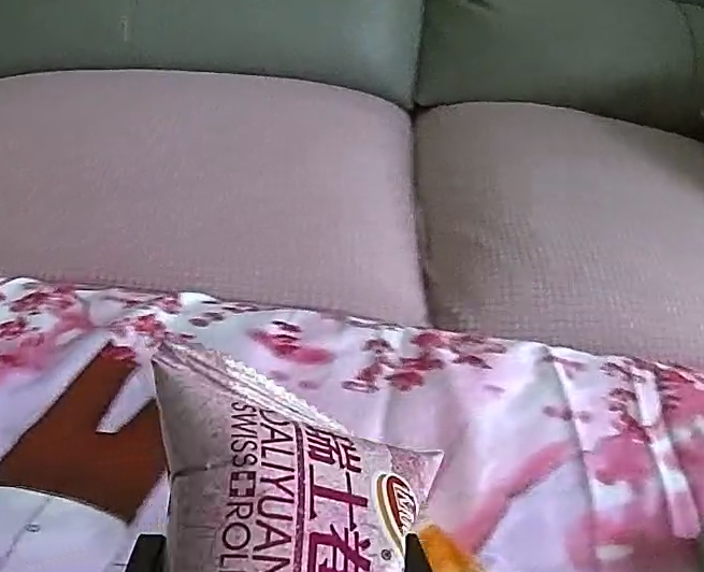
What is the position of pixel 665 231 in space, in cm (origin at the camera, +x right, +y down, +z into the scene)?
(29.1, -5.8, 56.6)

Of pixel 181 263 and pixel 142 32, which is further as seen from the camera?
pixel 142 32

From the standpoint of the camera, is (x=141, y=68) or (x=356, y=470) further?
(x=141, y=68)

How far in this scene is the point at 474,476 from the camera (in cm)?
30.7

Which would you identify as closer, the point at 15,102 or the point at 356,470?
the point at 356,470

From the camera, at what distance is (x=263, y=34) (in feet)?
2.89

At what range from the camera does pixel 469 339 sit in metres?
0.41

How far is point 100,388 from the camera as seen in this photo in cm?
32.5

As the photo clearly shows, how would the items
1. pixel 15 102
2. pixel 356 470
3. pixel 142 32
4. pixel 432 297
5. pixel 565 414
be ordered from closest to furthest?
pixel 356 470 < pixel 565 414 < pixel 432 297 < pixel 15 102 < pixel 142 32

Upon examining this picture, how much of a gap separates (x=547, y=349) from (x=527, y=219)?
183mm

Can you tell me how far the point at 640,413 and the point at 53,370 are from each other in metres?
0.34

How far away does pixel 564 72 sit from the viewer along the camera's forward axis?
88.1cm

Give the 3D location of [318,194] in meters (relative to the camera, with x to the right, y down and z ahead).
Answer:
(-0.028, -0.082, 0.584)

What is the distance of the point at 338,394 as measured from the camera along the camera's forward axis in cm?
35.0

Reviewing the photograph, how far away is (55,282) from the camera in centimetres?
43.0

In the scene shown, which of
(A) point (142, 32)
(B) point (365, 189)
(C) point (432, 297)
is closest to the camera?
(C) point (432, 297)

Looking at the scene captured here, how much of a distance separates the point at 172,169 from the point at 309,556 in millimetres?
543

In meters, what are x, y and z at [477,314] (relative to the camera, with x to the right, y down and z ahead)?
(0.092, 0.019, 0.480)

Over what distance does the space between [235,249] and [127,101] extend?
368 millimetres

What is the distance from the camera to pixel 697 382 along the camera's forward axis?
39.4cm

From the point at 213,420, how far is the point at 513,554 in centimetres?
21.3

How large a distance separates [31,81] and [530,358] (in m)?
0.78

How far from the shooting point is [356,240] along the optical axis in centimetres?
53.2
